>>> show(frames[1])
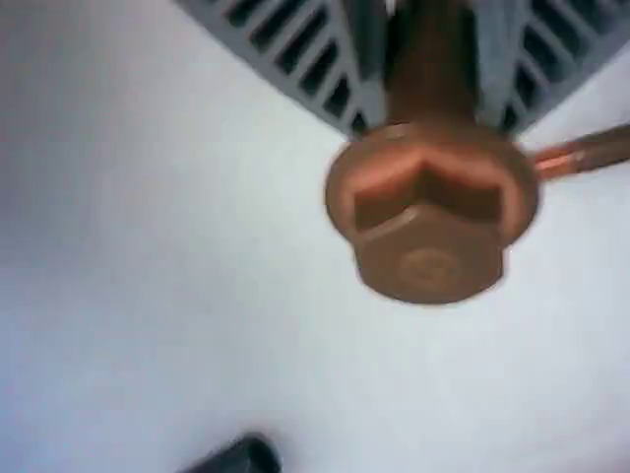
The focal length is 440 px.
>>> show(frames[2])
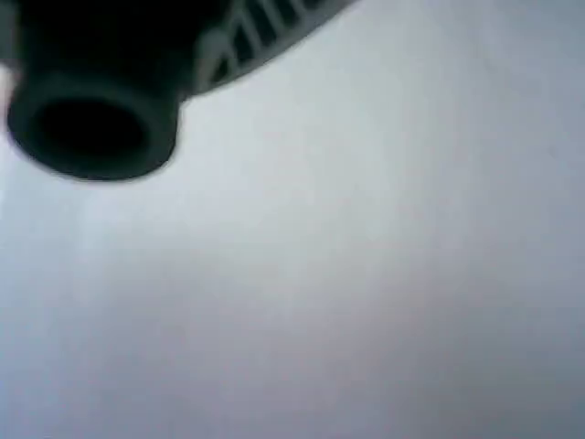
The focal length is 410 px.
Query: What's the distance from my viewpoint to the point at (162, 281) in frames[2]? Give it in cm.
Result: 19.9 centimetres
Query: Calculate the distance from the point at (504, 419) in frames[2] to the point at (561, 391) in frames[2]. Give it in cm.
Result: 3.2 centimetres
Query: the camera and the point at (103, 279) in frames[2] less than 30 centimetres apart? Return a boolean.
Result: true
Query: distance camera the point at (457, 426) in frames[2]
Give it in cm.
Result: 21.6 centimetres
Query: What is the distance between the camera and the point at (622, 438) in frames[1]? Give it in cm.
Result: 22.9 centimetres
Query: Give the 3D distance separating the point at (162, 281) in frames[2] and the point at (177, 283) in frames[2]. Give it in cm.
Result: 0.7 centimetres
